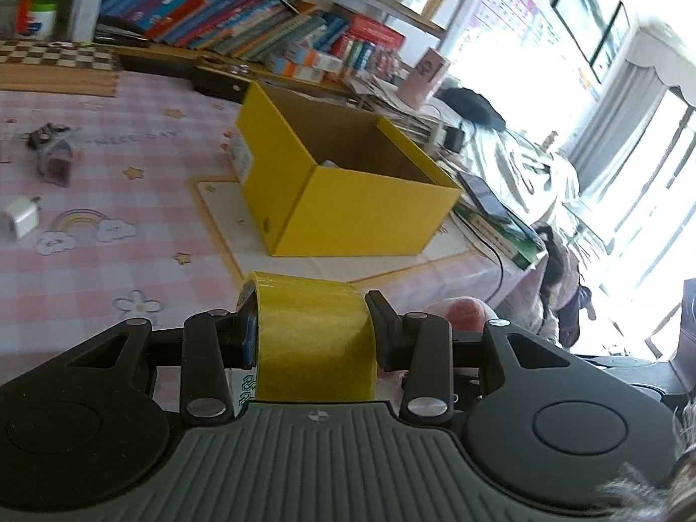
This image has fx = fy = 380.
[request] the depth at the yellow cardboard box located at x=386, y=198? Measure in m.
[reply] 0.413 metres
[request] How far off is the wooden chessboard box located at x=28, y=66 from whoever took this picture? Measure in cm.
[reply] 42.4 centimetres
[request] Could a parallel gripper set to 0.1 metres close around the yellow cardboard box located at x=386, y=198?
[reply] No
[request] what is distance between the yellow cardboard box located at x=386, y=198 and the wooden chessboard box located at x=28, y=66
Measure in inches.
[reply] 22.1 inches
